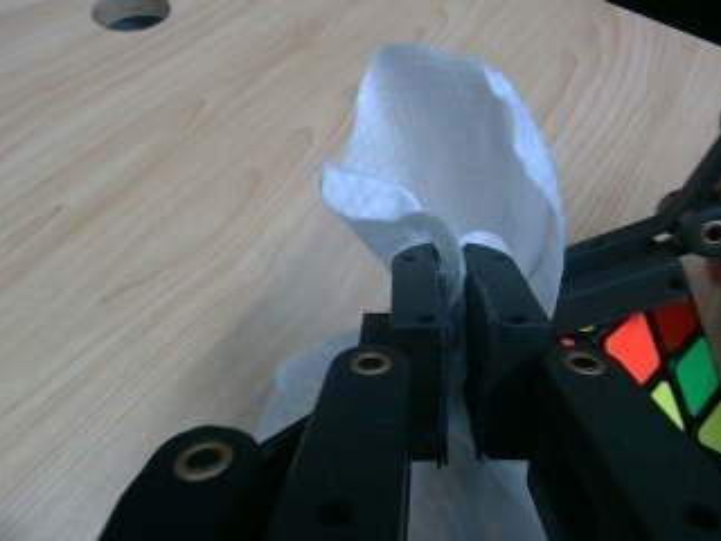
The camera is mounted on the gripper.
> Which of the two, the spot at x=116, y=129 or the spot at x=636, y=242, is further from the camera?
The spot at x=116, y=129.
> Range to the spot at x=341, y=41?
33.6 cm.
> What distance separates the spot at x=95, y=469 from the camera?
18.5 cm.
